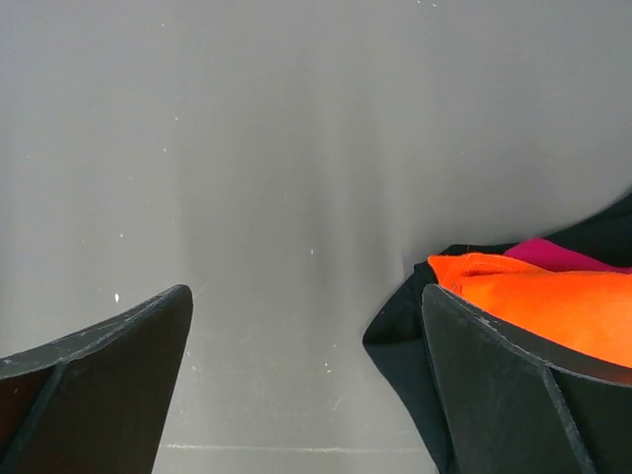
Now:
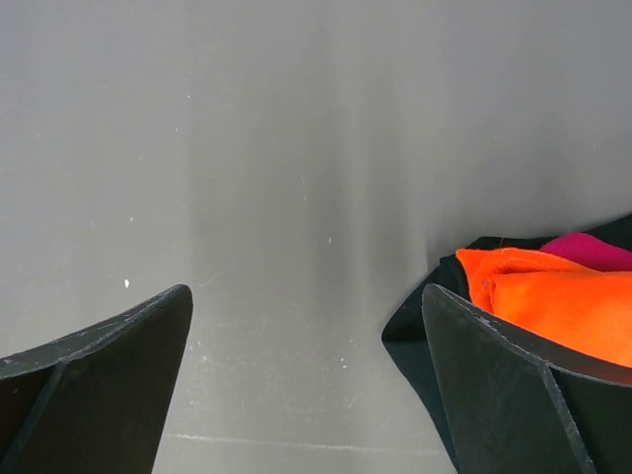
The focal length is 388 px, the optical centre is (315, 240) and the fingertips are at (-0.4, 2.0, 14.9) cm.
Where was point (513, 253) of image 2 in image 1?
[478, 257]
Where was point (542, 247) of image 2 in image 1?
[505, 252]
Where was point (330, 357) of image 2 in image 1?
[315, 363]
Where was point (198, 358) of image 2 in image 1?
[188, 369]
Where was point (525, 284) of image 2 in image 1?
[488, 285]
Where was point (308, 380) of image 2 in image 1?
[294, 386]
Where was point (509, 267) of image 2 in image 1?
[474, 270]
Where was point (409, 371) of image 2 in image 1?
[389, 373]
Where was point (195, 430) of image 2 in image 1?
[184, 439]
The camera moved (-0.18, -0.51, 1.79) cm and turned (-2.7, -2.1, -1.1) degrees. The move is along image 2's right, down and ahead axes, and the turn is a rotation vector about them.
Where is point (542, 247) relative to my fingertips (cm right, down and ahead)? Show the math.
Match in image 1: (505, 252)
Lens distortion: small
With the camera's turn undone = (505, 252) rotated by (2.7, 2.1, 1.1) degrees = (523, 238)
Shift in x = 523 - 542 = -19 px
Pixels from centre = 523 - 315 = 208 px
Depth = (focal length × move right - pixels from centre × move ahead) / shift = (388 × (-0.18) - 208 × 1.79) / (-19) = (-69.84 - 372.32) / (-19) = -442.16 / (-19) = 23.3 cm
Right of the camera ≈ 13.8 cm
Down from the camera ≈ 0.4 cm
From the fingertips = (right, down, depth) - fingertips = (13.8, 0.4, 23.3) - (-0.4, 2.0, 14.9) = (14.2, -1.6, 8.4) cm
Between the fingers? no
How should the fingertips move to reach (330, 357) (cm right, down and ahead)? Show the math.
Match in image 1: (315, 363)
Lens distortion: small
With the camera's turn undone = (315, 363) rotated by (2.7, 2.1, 1.1) degrees = (327, 343)
Shift in y = 343 - 357 = -14 px
Pixels from centre = 343 - 240 = 103 px
Depth = (focal length × move down - pixels from centre × move ahead) / shift = (388 × (-0.51) - 103 × 1.79) / (-14) = (-197.88 - 184.37) / (-14) = -382.25 / (-14) = 27.3 cm
Right of the camera = (x - centre x) × depth / focal length = (330 - 315) × 27.3 / 388 = 1.1 cm
Down from the camera = (y - centre y) × depth / focal length = (357 - 240) × 27.3 / 388 = 8.2 cm
From the fingertips = (right, down, depth) - fingertips = (1.1, 8.2, 27.3) - (-0.4, 2.0, 14.9) = (1.5, 6.2, 12.4) cm
Between the fingers? no
